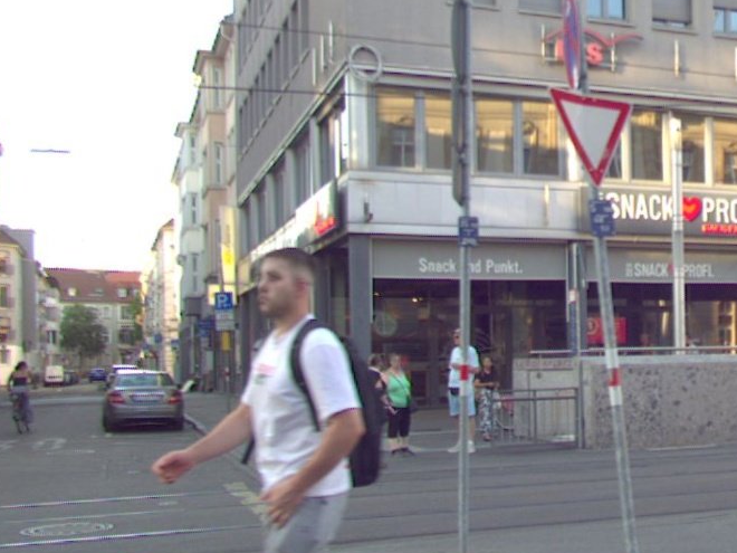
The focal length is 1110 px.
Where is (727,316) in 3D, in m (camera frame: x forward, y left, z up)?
(31.87, -10.65, -1.11)

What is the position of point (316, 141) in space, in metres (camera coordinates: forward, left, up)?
(28.97, 1.13, 3.24)

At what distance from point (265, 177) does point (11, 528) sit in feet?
86.4

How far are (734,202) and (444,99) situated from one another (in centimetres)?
2030

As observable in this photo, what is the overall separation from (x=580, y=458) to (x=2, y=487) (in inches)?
311

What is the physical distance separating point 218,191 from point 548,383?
3254cm

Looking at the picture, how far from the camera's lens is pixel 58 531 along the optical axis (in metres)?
11.4

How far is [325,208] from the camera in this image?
2498 centimetres

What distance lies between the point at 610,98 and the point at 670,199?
794 inches

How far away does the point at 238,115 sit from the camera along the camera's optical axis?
147ft

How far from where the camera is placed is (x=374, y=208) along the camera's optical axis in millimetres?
24148

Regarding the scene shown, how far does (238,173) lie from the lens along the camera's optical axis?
44.6 m

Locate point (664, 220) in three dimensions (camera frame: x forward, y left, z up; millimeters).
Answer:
(25261, -6884, 1300)

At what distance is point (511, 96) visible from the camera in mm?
5989

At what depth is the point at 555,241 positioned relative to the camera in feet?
81.5

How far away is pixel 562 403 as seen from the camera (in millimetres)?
20461

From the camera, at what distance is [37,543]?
1053 cm
